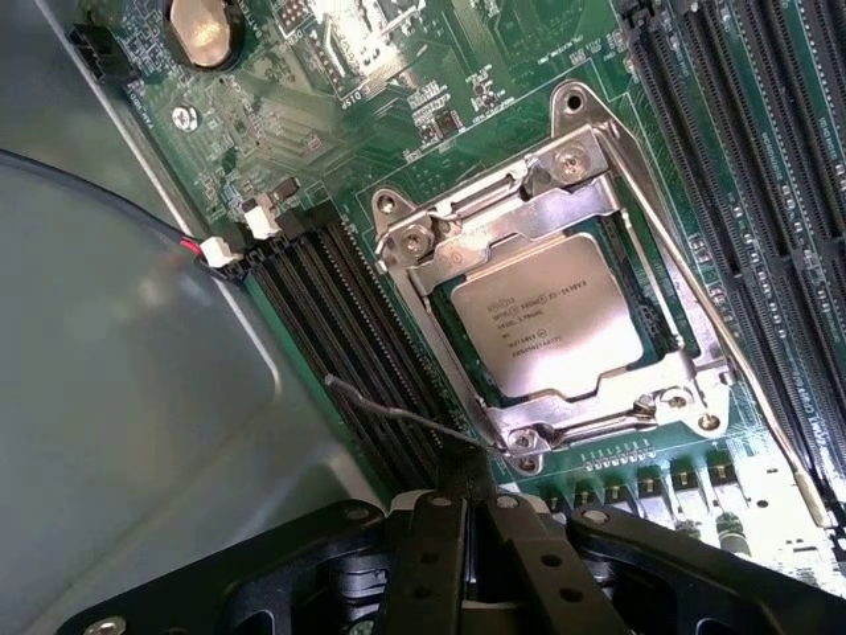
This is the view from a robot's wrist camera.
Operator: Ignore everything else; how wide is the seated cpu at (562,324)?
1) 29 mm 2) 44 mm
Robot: 2
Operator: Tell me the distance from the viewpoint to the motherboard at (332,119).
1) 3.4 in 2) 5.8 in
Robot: 2
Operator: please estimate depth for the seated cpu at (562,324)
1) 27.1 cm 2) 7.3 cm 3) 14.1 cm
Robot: 3
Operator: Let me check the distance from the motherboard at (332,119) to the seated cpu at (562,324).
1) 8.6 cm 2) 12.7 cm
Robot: 1
